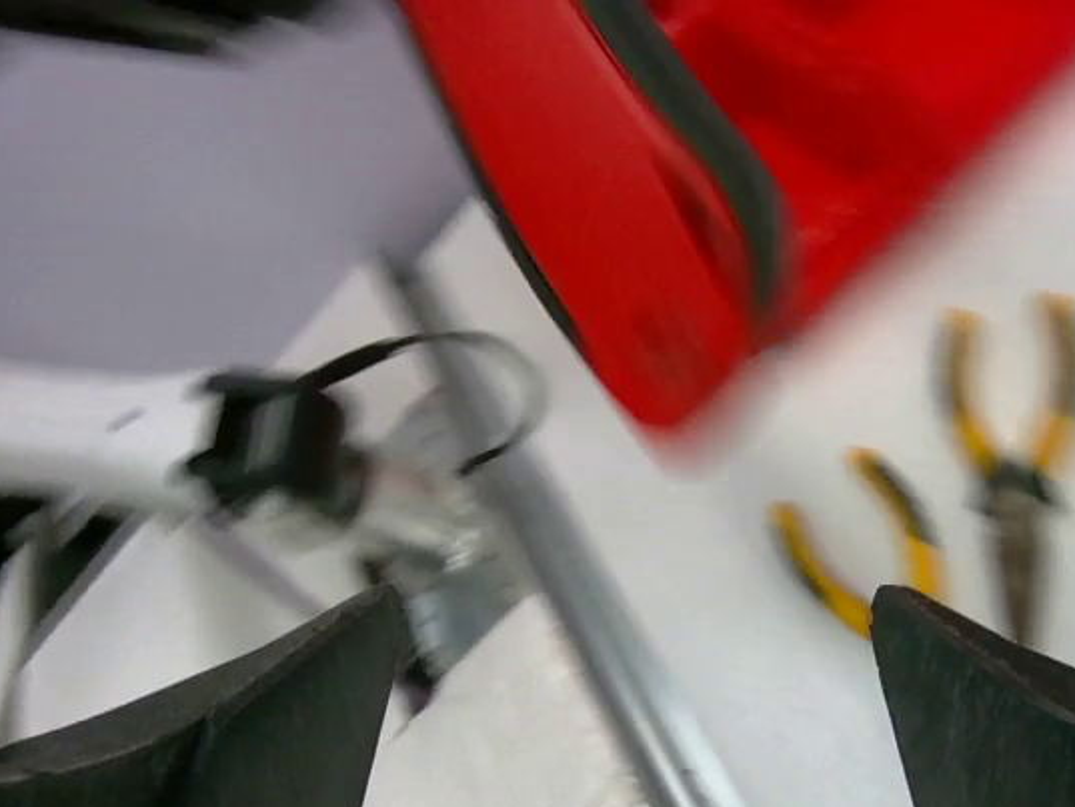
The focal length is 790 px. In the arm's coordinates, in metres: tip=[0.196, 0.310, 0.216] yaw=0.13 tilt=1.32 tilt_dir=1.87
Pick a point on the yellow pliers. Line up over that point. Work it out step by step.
Yellow pliers: at (853, 609)
Going straight down, the gripper lands at: (940, 730)
Gap right in the picture ≈ -0.026 m
Gap up in the picture ≈ 0.053 m
Picture right, in the arm's axes = (cos(yaw), sin(yaw)) = (cos(0.13), sin(0.13)) = (0.992, 0.130)
Picture up, in the arm's axes = (-sin(yaw), cos(yaw)) = (-0.130, 0.992)
Move = gap right × picture right + gap up × picture up = -0.026 × (0.992, 0.130) + 0.053 × (-0.130, 0.992) = (-0.033, 0.049) m
Target = tip + move = (0.196, 0.310) + (-0.033, 0.049) = (0.163, 0.359) m
Distance to move = √((-0.033)² + 0.049²) = 0.059 m
Lined up before moving (within 0.02 m)? 0.059 ≥ 0.02, so no
